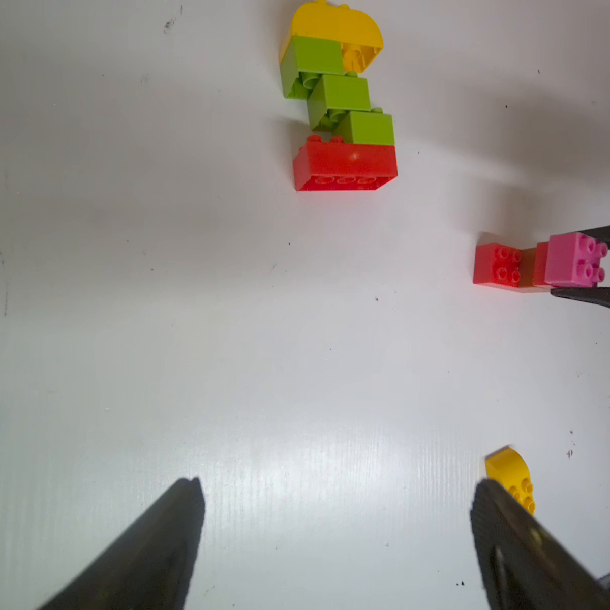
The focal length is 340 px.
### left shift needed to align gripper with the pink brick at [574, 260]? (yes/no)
No.

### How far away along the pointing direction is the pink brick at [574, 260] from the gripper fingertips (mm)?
About 172 mm.

